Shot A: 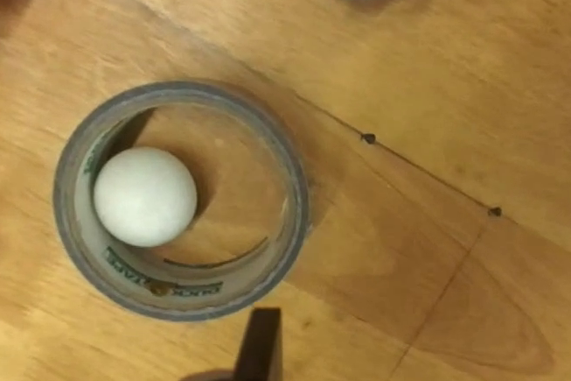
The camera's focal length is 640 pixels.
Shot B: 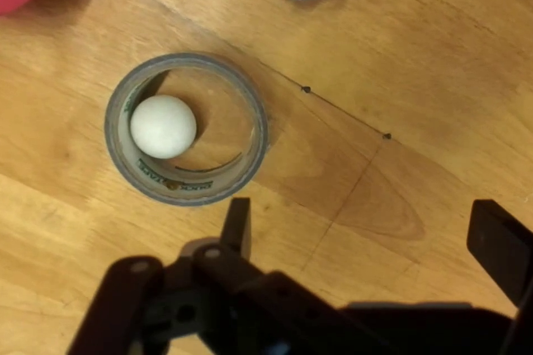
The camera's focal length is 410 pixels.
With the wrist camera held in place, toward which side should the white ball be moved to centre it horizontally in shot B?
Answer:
right
